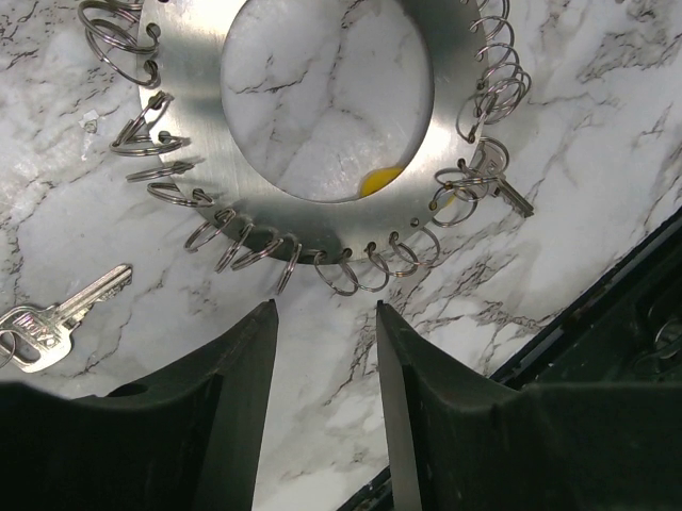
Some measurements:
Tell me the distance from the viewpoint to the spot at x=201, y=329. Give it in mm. about 172 mm
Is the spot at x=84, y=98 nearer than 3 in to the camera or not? no
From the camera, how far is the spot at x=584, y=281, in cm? about 24.7 cm
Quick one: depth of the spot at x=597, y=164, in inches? about 8.9 in
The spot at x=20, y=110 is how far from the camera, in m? about 0.132 m
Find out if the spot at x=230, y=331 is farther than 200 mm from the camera no
